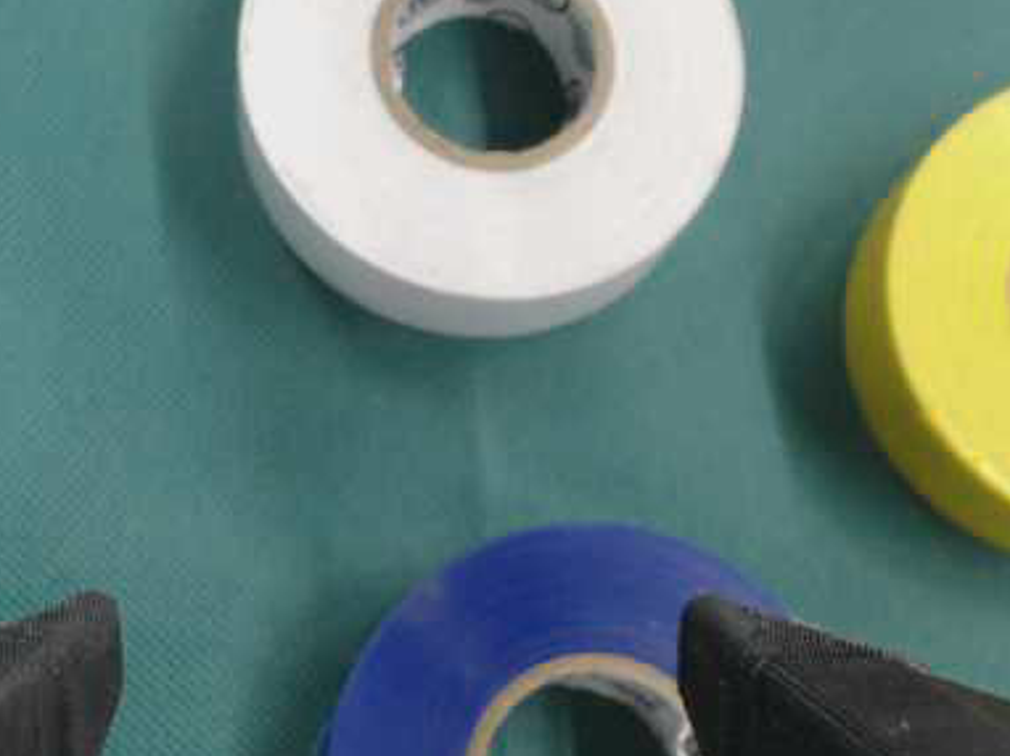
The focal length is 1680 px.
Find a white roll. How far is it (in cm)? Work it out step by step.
Pixel: (461, 241)
Opposite edges: (244, 141), (733, 141)
Size in the image = 733 − 244 = 489 px
True size ≈ 7.3 cm
Depth = focal length × true size ÷ size in the image = 1680 × 7.3 ÷ 489 = 25.1 cm
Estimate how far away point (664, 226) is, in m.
0.247
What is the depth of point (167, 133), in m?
0.263
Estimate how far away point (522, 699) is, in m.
0.251
